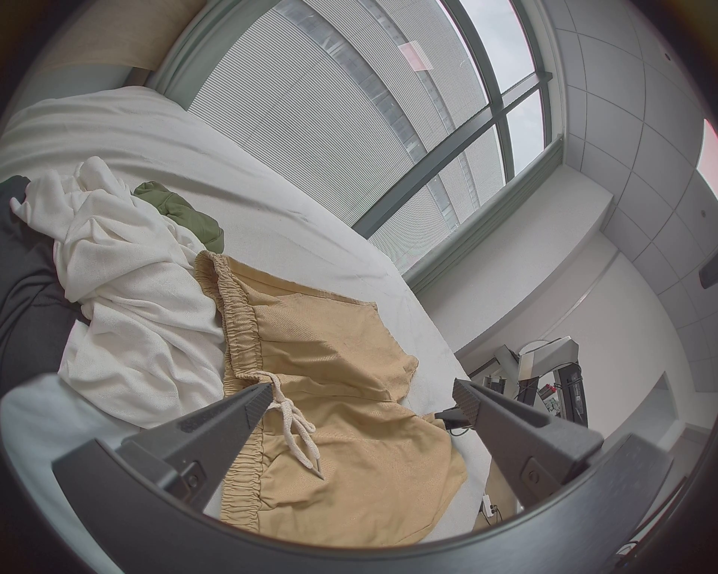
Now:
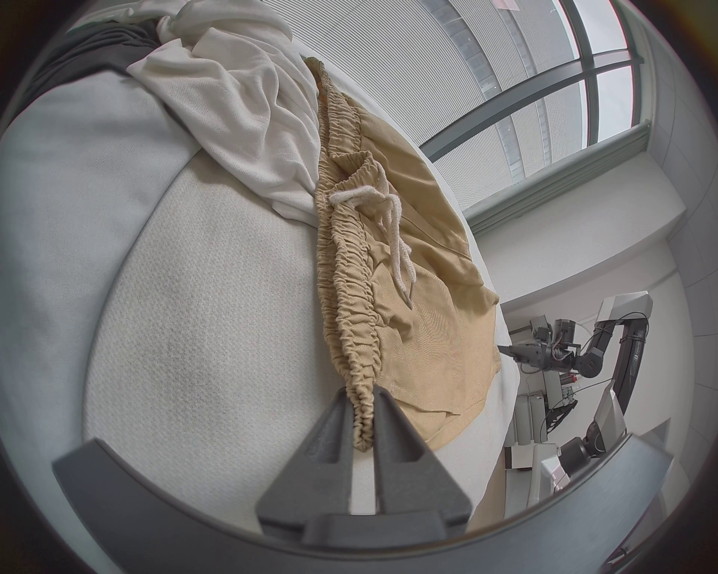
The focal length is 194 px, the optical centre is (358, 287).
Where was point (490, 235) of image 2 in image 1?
[435, 288]
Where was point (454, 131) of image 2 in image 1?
[386, 203]
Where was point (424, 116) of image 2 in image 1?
[357, 194]
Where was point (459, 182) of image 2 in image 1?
[397, 247]
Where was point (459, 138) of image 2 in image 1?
[391, 209]
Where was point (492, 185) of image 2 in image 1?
[429, 242]
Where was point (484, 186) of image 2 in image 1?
[421, 245]
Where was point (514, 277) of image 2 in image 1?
[466, 320]
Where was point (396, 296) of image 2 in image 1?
[309, 478]
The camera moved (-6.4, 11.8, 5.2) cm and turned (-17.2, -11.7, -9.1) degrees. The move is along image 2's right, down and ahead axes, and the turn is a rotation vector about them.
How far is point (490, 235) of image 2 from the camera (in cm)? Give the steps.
Same point in image 1: (435, 288)
Lens distortion: too large to triangulate
Estimated depth ~ 179.6 cm
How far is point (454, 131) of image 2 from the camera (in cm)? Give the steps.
Same point in image 1: (386, 203)
Lens distortion: too large to triangulate
Estimated depth ~ 100.8 cm
